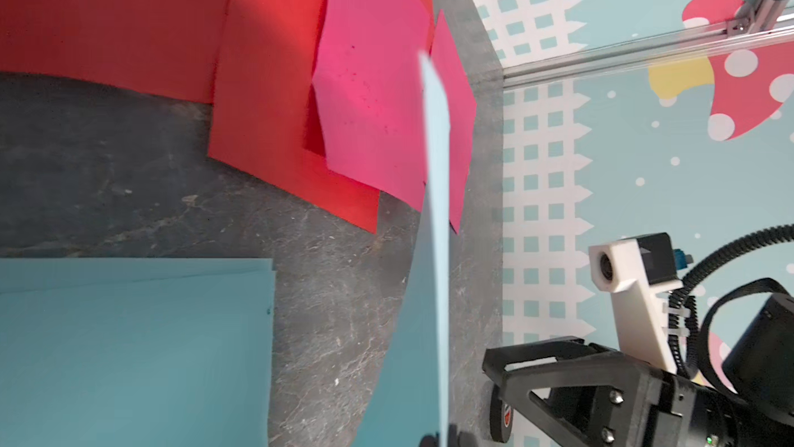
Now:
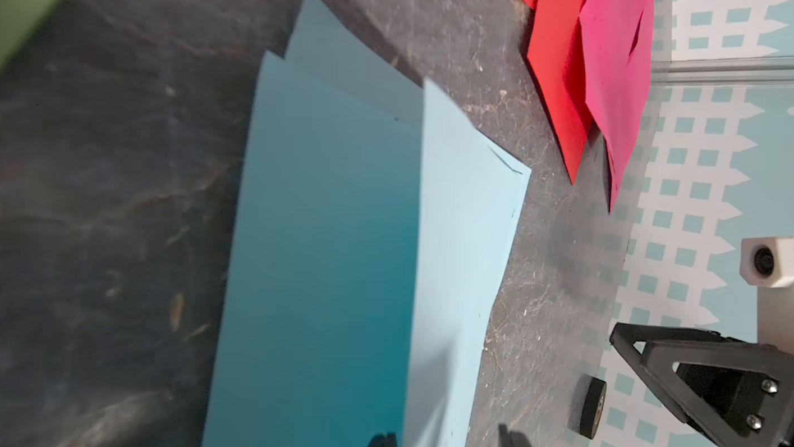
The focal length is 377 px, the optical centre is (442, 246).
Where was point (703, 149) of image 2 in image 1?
[551, 142]
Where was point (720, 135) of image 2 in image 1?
[561, 126]
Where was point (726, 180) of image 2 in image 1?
[574, 166]
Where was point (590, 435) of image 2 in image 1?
[502, 440]
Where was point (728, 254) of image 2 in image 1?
[588, 234]
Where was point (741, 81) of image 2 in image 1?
[567, 75]
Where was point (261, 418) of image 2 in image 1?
out of view
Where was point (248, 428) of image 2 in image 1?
out of view
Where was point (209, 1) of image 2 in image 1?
out of view
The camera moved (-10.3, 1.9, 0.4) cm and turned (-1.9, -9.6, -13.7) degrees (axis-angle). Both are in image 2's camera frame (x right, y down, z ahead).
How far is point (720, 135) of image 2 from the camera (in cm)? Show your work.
Same point in image 1: (561, 126)
Lens distortion: small, but non-square pixels can throw off triangulation
Estimated depth ≈ 69.9 cm
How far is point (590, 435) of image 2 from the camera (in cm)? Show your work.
Same point in image 1: (502, 440)
Lens distortion: small, but non-square pixels can throw off triangulation
Estimated depth ≈ 57.8 cm
